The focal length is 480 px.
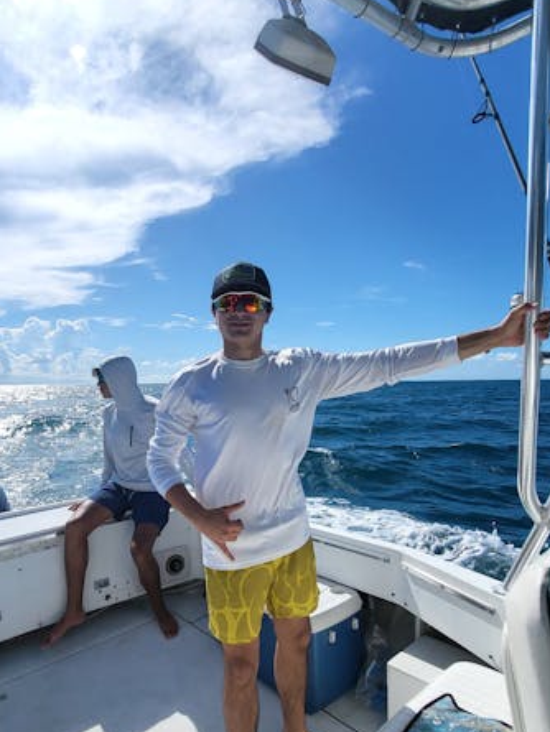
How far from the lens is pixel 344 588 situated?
1.95 metres

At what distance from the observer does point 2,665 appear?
1.91 m

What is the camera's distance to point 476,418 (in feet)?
53.2

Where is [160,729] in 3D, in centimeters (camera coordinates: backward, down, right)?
(-159, 140, -43)

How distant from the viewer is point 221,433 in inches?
50.8

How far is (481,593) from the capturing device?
4.99ft

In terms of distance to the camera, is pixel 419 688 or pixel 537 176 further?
pixel 419 688

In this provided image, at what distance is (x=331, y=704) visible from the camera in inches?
69.3

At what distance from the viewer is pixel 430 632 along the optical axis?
1.82 metres

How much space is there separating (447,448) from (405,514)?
5547mm

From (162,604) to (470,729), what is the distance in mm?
1749

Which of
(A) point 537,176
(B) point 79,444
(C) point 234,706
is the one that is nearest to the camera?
(A) point 537,176

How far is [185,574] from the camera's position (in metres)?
2.64

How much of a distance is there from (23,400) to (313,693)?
44917 millimetres

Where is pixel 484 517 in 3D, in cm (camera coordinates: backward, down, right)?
(-585, 189, 249)

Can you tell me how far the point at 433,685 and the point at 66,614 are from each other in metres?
1.80

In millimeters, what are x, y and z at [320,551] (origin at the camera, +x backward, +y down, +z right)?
(-2060, 847, 195)

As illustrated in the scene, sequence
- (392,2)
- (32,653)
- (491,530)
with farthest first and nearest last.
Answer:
(491,530) > (32,653) > (392,2)

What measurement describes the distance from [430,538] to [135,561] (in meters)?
3.30

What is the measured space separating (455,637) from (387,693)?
0.34 m

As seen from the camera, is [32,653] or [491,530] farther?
[491,530]

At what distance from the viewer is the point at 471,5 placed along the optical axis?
155 cm
